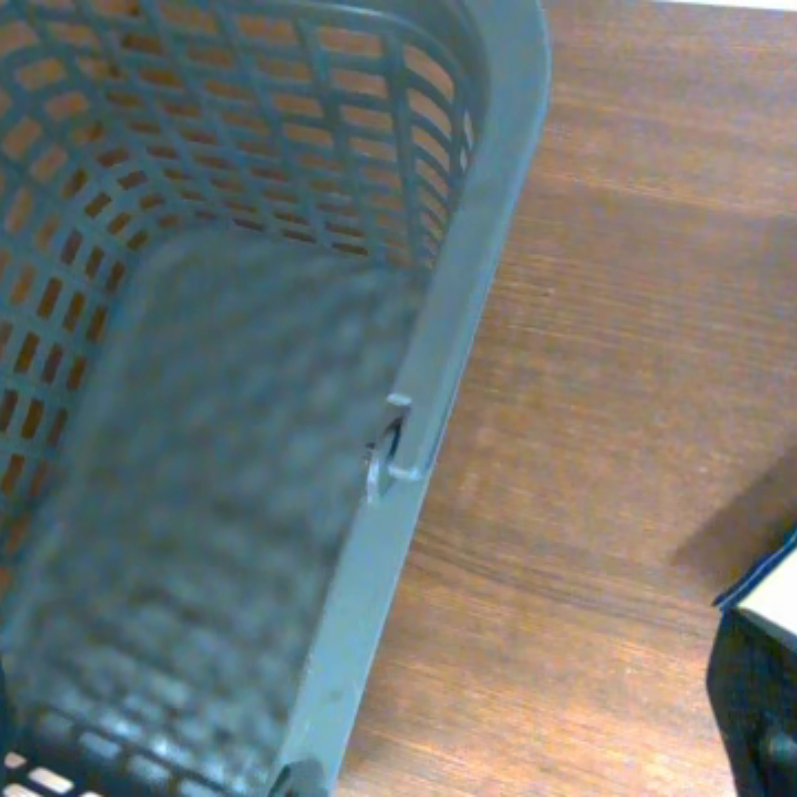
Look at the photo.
### Suppose you drive the end effector forward by 30 centimetres. Would you still come up short of the grey basket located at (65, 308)? Yes or no?
Yes.

### Gripper needs to go left or right to reach the grey basket?
Left.

